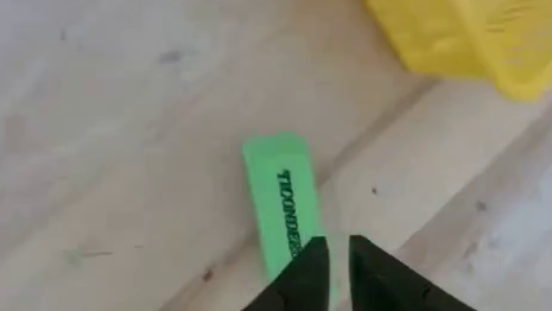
1. Which one is deeper in the image, the point at x=439, y=48 or the point at x=385, y=74?
the point at x=385, y=74
2. Give the pixel coordinates of the light-green stick. Not visible? Then just say N/A.
x=286, y=205
